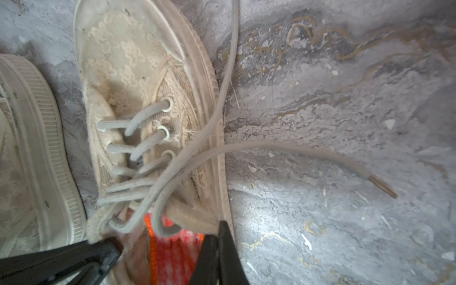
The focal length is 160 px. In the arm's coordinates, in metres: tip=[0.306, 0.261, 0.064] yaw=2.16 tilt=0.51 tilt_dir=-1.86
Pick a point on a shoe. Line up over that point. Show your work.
Shoe: pixel (43, 215)
Spot straight below the gripper: (239, 196)
Offset right in the image ≈ -0.222 m
Offset up in the image ≈ -0.038 m
Image right, in the arm's axes = (cos(yaw), sin(yaw)) = (cos(2.16), sin(2.16)) = (-0.556, 0.831)
Image up, in the arm's axes = (-sin(yaw), cos(yaw)) = (-0.831, -0.556)
Move = offset right × image right + offset up × image up = -0.222 × (-0.556, 0.831) + (-0.038) × (-0.831, -0.556) = (0.155, -0.163) m
Goal = tip + move = (0.306, 0.261) + (0.155, -0.163) = (0.461, 0.098) m
Length of the move = √(0.155² + (-0.163)²) = 0.225 m
Lined up already (within 0.02 m)? 0.225 ≥ 0.02, so no
